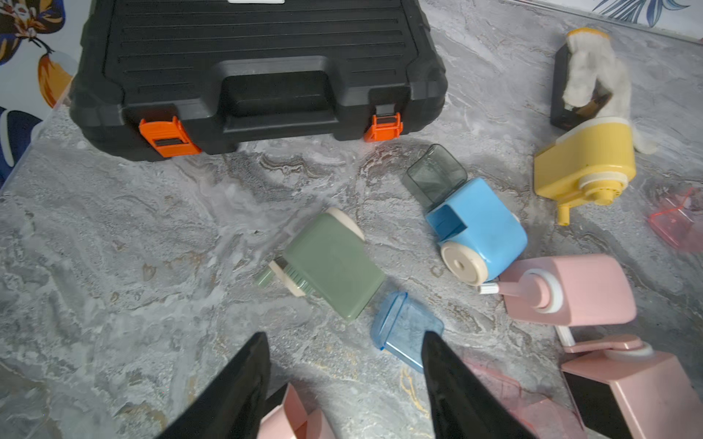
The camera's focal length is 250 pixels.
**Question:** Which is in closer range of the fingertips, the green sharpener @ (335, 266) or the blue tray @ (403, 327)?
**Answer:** The green sharpener

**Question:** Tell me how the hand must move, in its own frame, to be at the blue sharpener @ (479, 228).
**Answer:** 12.6 cm to the right, then 3.3 cm down, then 13.7 cm forward

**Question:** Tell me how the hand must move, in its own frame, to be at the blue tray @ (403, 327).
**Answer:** 5.3 cm to the right, then 10.7 cm down, then 9.4 cm forward

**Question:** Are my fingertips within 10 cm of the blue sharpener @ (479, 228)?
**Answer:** Nope

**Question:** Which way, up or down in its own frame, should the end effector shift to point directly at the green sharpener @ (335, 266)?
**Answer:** Down

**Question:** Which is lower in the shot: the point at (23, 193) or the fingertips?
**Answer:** The fingertips

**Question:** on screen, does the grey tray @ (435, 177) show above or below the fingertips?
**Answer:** Above

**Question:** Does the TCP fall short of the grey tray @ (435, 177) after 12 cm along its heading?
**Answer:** Yep

